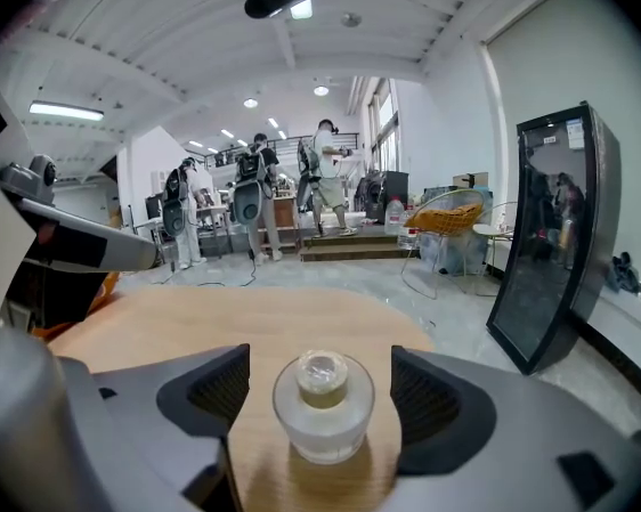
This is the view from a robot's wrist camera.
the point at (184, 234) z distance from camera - 193.1 cm
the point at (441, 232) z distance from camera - 97.8 cm
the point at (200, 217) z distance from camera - 214.3 cm
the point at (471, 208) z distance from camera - 88.4 cm
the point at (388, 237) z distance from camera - 211.3 cm
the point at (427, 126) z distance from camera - 201.1 cm
